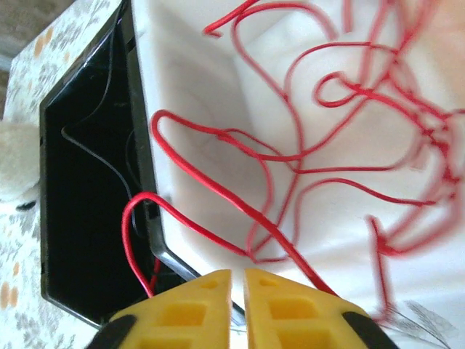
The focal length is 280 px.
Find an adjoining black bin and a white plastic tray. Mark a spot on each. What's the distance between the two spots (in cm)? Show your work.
Adjoining black bin: at (89, 280), depth ≈ 19.7 cm
White plastic tray: at (196, 78), depth ≈ 15.8 cm
Gap across the image ≈ 15.1 cm
Depth gap = 19.7 - 15.8 = 3.9 cm
Straight-line distance = sqrt(gap across the image^2 + depth gap^2) = sqrt(15.1^2 + 3.9^2) = 15.6 cm
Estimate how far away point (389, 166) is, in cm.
13.6
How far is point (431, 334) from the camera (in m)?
0.120
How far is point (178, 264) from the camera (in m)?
0.111
